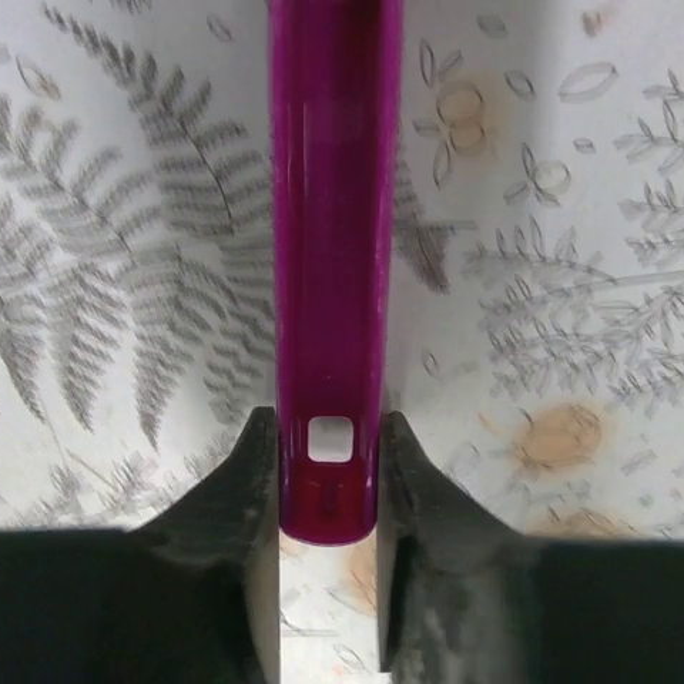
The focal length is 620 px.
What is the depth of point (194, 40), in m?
0.120
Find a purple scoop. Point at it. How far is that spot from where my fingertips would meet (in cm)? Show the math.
Where the fingertips would meet: at (334, 425), depth ≈ 14.9 cm
Purple scoop: at (334, 36), depth ≈ 10.2 cm
Forward = object depth − fingertip depth = 10.2 − 14.9 = -4.7 cm
Right of the fingertips ≈ 0.0 cm
Down from the fingertips ≈ -7.0 cm
Straight-line distance = √(forward² + right² + down²) = √((-4.7)² + 0.0² + (-7.0)²) = 8.4 cm
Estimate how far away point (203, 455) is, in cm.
16.4
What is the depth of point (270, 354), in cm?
14.9
